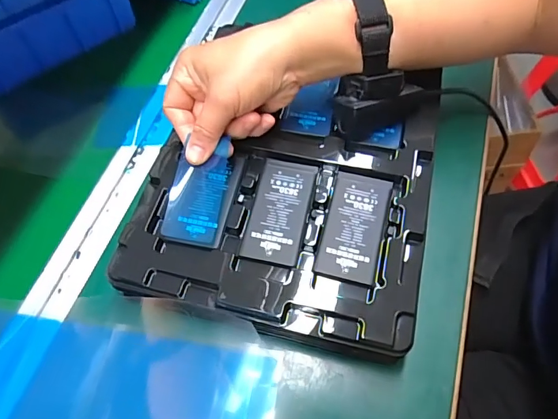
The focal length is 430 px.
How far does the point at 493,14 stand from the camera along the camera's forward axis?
312mm

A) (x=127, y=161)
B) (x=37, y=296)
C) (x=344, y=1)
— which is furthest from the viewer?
(x=127, y=161)

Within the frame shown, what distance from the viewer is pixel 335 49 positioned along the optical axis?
0.313 m

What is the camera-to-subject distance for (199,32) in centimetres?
50.8

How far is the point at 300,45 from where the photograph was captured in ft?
1.002

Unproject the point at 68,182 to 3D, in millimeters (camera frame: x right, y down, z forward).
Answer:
(-201, -26, 408)

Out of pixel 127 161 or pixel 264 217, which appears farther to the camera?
pixel 127 161

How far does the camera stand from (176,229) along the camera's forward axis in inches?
12.72

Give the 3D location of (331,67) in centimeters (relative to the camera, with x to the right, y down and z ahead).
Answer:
(4.0, -10.7, 32.3)

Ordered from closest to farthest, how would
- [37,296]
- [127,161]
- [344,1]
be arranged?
[344,1]
[37,296]
[127,161]

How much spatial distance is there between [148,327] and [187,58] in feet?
0.674

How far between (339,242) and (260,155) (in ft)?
0.332

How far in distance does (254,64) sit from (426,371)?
255mm

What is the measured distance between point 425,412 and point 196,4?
0.499 metres

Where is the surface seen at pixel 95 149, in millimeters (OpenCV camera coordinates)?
(-181, -60, 422)

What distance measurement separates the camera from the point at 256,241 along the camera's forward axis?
317mm

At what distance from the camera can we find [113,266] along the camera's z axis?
0.308 meters

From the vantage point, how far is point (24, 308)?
0.343m

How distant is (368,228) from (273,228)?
0.071 metres

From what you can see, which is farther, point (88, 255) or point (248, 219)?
point (88, 255)

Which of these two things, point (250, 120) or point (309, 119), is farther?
point (309, 119)

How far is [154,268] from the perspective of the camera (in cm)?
30.6

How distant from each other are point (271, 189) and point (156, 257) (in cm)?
10.1
